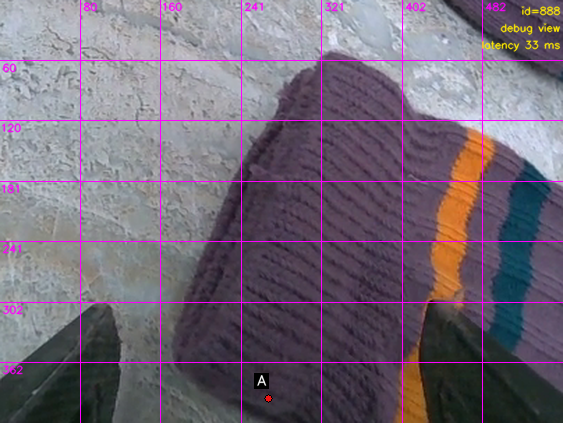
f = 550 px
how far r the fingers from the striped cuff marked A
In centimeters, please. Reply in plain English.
Something like 1.2 centimetres.
